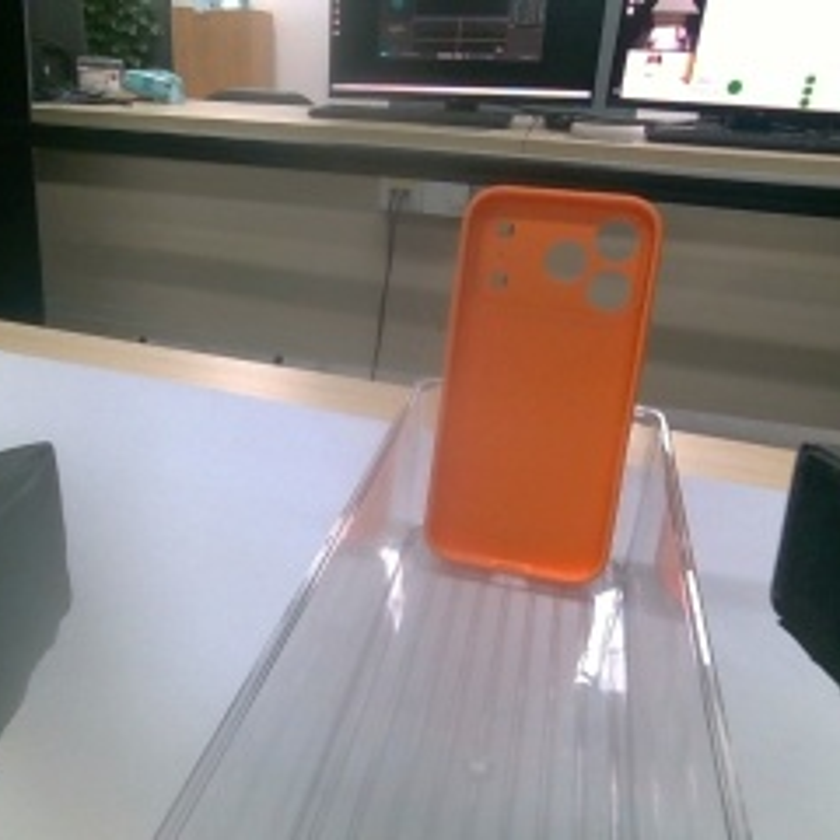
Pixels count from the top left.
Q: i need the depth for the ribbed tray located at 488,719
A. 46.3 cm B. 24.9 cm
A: B
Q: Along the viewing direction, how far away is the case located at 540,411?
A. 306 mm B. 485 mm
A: A
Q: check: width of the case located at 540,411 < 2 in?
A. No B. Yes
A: A
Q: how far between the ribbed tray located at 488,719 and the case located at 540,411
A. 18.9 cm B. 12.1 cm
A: B
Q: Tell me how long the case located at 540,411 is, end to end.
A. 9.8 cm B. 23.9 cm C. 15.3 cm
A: C
